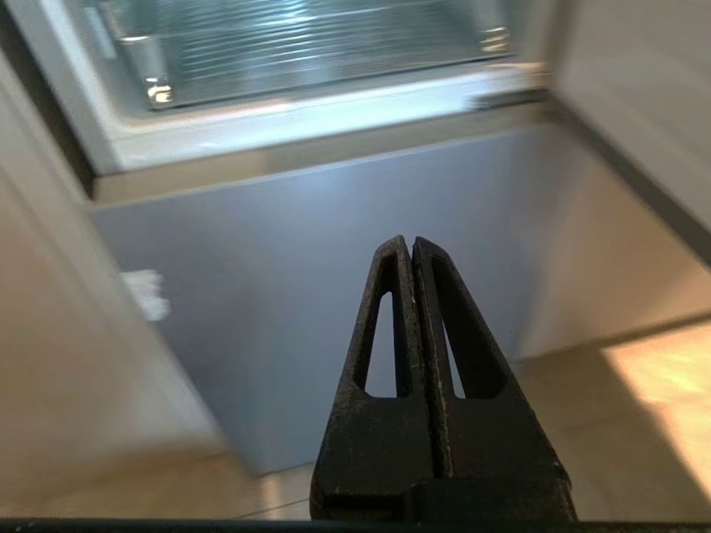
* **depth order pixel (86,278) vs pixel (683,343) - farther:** Pixel (683,343).
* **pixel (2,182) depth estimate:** 562 millimeters.
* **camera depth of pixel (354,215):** 597 millimeters.
